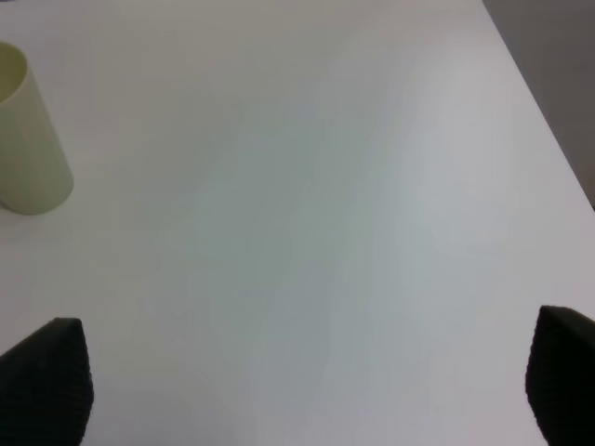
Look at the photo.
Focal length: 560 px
In the photo, does the pale green cup at (x=28, y=149) appear to the left of the hand? (yes/no) Answer: Yes
How far must the end effector move forward until its tips are level with the pale green cup at (x=28, y=149) (inches)? Answer: 11.1
